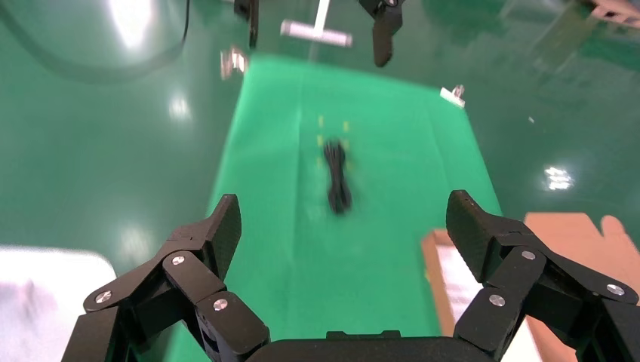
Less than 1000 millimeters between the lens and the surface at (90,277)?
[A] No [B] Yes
[B] Yes
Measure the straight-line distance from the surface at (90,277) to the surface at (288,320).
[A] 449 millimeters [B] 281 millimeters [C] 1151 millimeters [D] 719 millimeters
[B] 281 millimeters
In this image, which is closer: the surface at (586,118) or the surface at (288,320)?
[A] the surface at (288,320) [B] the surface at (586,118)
[A] the surface at (288,320)
